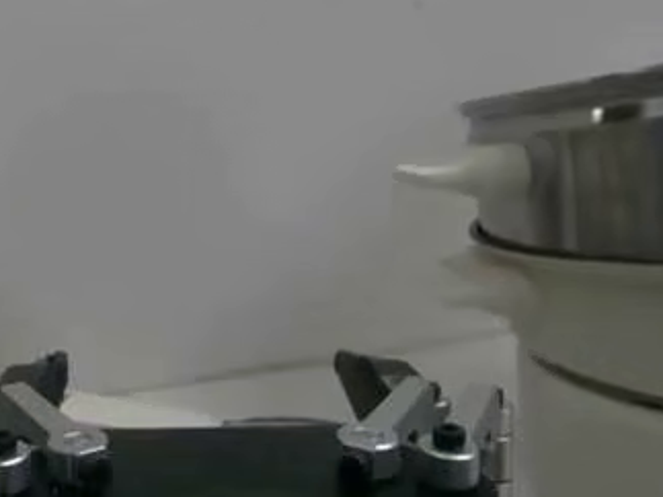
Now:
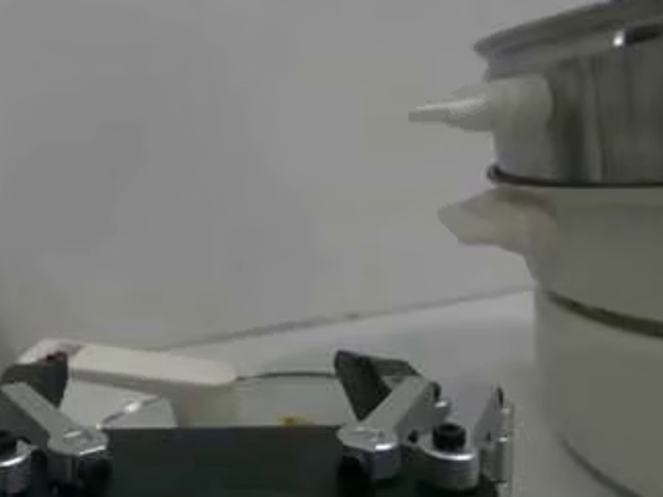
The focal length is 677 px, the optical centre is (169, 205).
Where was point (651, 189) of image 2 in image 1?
[628, 264]
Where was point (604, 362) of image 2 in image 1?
[585, 427]
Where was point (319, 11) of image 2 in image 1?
[308, 54]
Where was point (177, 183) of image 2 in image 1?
[167, 222]
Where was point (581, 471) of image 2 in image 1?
out of view
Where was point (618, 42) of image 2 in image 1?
[597, 118]
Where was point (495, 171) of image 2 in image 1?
[477, 228]
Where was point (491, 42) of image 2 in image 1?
[474, 106]
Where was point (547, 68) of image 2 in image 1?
[527, 138]
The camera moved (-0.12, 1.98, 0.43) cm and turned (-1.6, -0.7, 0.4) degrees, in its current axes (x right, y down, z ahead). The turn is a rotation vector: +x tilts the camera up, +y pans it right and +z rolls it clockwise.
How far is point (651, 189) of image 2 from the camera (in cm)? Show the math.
In image 1: (628, 264)
Lens distortion: too large to triangulate
Depth by eye ≈ 24.6 cm
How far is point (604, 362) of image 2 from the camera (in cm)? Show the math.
In image 1: (585, 427)
Lens distortion: small
Without the rotation = (585, 427) rotated by (1.6, 0.7, -0.4) degrees = (594, 405)
Disparity in y = 405 - 362 = 43 px
Pixels from centre = 405 - 205 = 200 px
Depth = (focal length · move down - pixels from centre · move ahead) / disparity = (677 · 1.98 - 200 · 0.43) / 43 = (1340.46 - 86) / 43 = 1254.46 / 43 = 29.2 cm
